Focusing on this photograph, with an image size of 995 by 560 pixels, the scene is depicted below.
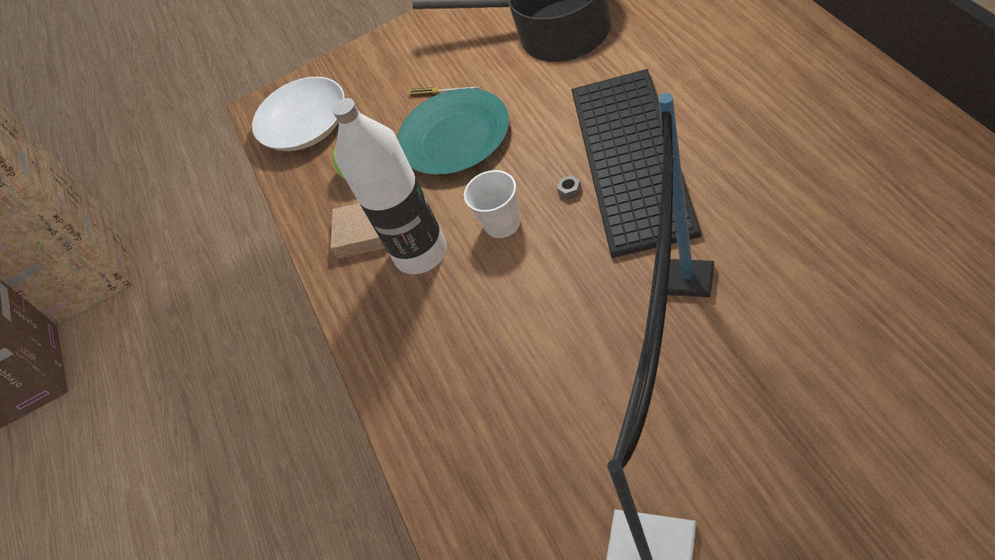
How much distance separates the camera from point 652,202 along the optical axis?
4.170 ft

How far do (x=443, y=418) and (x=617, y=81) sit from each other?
63.9 centimetres

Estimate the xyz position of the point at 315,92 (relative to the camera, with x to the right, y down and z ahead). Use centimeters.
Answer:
(-33.8, -34.7, 161.2)

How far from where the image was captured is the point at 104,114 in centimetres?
289.7

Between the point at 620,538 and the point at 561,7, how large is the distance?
39.31 inches

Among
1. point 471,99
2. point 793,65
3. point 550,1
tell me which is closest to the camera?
point 793,65

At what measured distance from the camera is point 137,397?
2163 mm

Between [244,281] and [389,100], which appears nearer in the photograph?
[389,100]

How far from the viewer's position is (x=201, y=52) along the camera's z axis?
296.6cm

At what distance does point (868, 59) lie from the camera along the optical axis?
4.425ft

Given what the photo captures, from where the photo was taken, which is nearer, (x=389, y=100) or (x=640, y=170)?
(x=640, y=170)

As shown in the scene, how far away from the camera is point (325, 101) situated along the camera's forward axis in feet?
5.258

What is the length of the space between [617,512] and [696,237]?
1.373 ft

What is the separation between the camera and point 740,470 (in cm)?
103.0

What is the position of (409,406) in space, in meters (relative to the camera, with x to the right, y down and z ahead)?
(-0.122, 0.173, 1.194)

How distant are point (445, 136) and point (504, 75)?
16.5cm

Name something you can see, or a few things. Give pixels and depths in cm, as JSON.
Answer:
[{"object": "plate", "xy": [453, 131], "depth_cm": 148.1}, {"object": "nut", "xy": [568, 183], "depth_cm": 134.6}]

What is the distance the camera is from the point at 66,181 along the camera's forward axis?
90.44 inches
